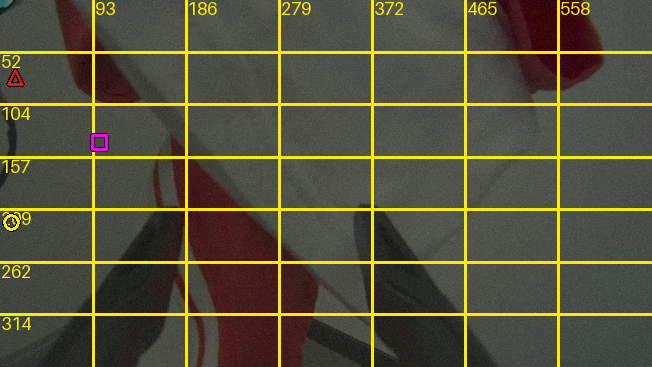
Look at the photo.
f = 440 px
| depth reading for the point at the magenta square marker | 68.9 centimeters |
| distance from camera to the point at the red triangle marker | 56.9 centimeters |
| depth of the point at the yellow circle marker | 59.2 centimeters |
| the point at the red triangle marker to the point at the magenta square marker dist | 15.7 centimeters |
